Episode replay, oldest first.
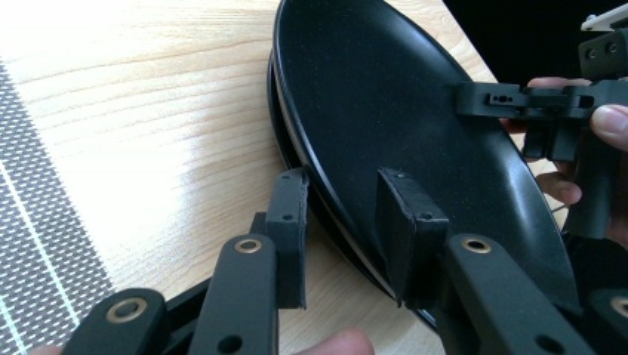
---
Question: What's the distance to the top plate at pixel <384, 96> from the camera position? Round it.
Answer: Depth: 21 cm.

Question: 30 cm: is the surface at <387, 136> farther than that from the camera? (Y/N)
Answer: N

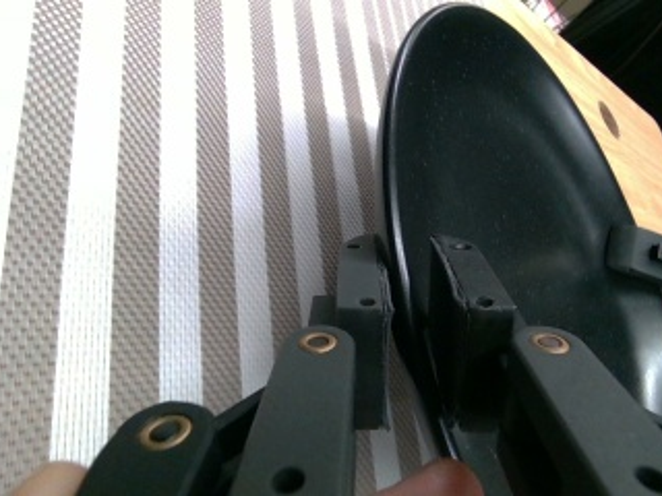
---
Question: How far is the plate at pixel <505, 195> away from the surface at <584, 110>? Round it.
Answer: Straight line: 32 cm.

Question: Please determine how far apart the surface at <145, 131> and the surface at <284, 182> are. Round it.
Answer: About 5 cm.

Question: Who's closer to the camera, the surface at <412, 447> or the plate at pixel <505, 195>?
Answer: The surface at <412, 447> is closer.

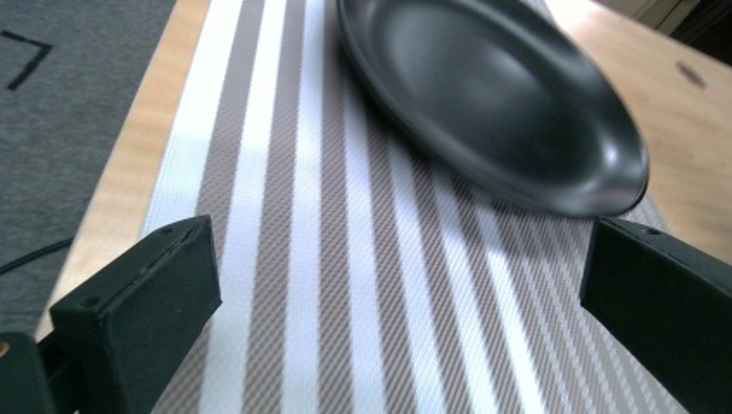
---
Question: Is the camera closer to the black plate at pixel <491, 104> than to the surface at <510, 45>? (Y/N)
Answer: Y

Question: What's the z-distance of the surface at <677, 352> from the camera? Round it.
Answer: About 7 cm from the camera.

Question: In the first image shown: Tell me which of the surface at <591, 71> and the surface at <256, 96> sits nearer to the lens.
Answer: It looks like the surface at <256, 96> is nearer.

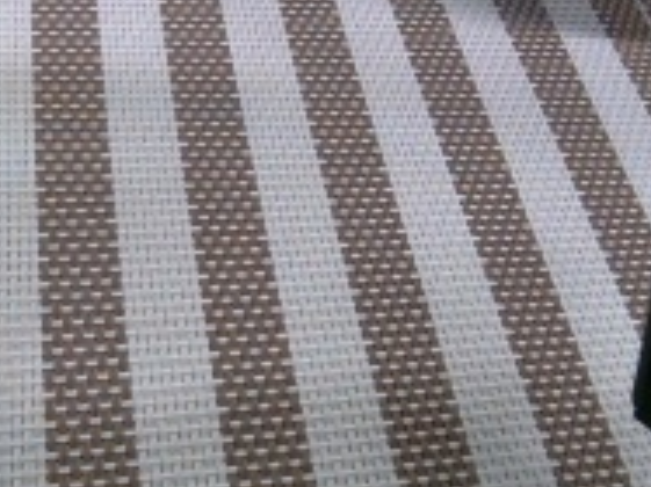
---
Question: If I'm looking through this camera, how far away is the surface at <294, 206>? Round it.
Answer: About 12 cm.

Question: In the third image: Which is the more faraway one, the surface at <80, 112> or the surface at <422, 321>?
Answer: I'd go with the surface at <80, 112>.

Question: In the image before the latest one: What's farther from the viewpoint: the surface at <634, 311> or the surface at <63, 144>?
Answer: Farther: the surface at <63, 144>

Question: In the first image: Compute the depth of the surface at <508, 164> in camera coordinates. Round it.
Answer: Around 24 cm.

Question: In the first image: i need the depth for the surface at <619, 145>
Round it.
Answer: It's roughly 19 cm from the lens.

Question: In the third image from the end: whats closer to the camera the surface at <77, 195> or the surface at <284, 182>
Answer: It looks like the surface at <77, 195> is nearer.

